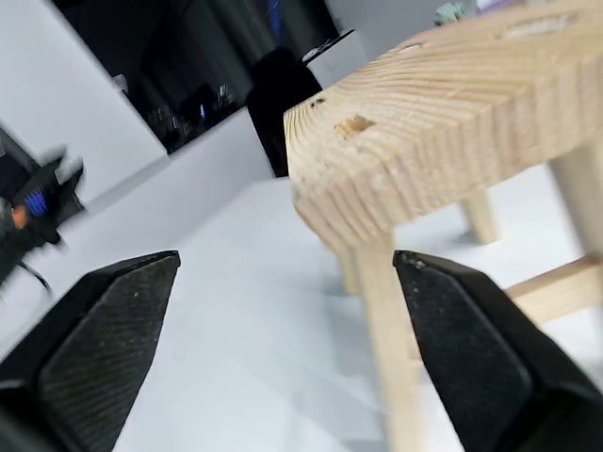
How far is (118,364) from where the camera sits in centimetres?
6.9

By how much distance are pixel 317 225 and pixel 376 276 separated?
0.036 meters

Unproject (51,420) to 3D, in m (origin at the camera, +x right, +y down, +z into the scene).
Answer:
(-0.043, 0.032, 0.050)

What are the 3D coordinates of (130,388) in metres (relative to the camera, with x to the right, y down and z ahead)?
(-0.042, 0.037, 0.074)

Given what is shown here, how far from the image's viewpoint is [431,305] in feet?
0.258

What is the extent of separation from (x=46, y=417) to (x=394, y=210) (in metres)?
0.115

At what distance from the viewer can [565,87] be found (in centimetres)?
9.8

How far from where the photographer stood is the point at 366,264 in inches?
4.92

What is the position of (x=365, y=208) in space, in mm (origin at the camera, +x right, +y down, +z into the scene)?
(29, -14, 114)

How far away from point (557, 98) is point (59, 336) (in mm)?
160

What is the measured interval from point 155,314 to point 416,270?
8.0 centimetres

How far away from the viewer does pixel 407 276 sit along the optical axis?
0.300 ft

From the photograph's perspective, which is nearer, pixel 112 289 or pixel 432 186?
pixel 112 289

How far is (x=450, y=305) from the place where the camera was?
0.069 meters

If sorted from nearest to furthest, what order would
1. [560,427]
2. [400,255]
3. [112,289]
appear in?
[560,427], [112,289], [400,255]

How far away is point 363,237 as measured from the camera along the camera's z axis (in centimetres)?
11.7

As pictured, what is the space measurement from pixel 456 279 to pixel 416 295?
0.020 meters

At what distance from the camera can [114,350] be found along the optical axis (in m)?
0.067

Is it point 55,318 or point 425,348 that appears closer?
point 55,318

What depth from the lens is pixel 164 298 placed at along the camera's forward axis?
0.094 m

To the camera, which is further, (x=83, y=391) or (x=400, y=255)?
(x=400, y=255)

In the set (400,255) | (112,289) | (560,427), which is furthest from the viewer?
(400,255)

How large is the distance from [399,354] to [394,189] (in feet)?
0.280
